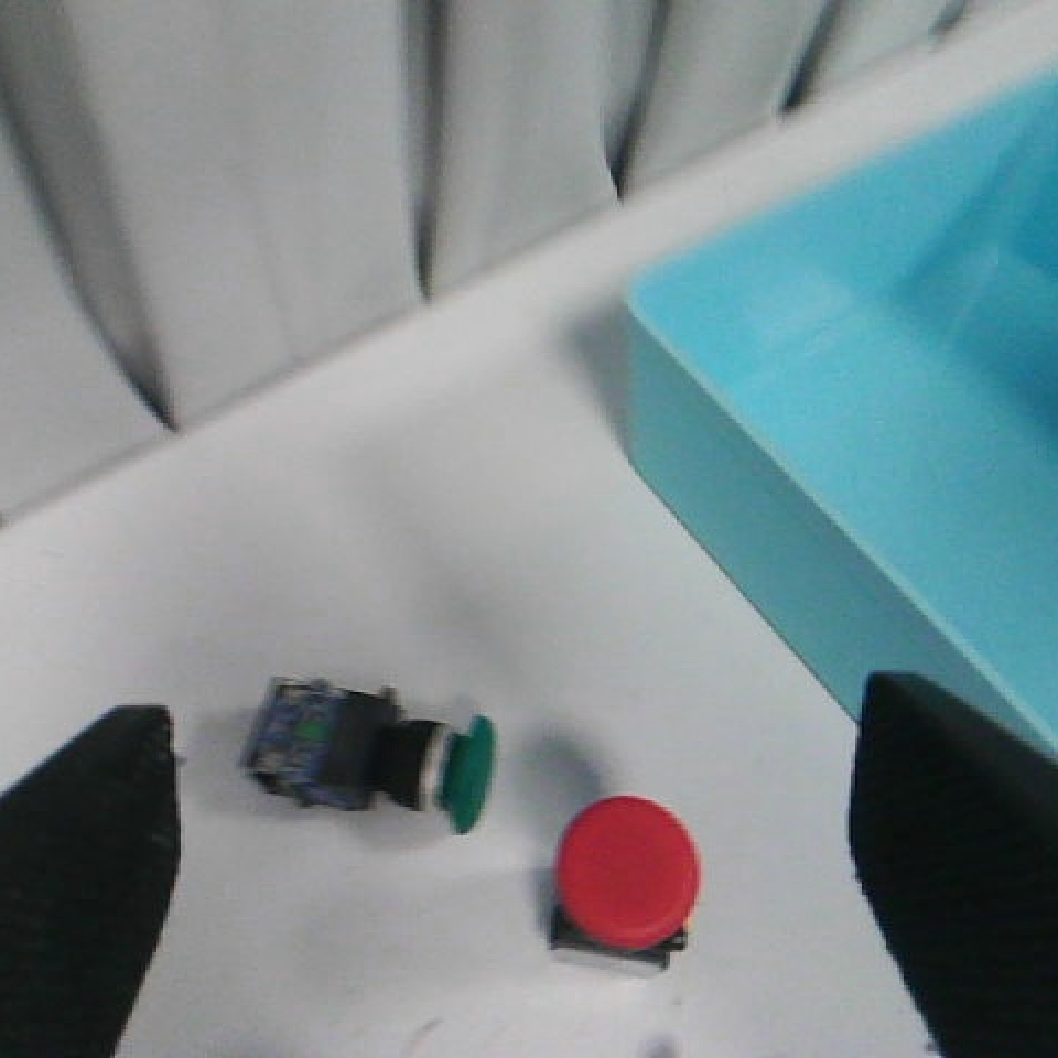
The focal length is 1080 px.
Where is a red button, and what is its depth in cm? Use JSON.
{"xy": [624, 869], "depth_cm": 28.8}
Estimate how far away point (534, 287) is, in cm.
50.2
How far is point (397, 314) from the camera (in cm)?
47.2
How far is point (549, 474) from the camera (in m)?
0.45
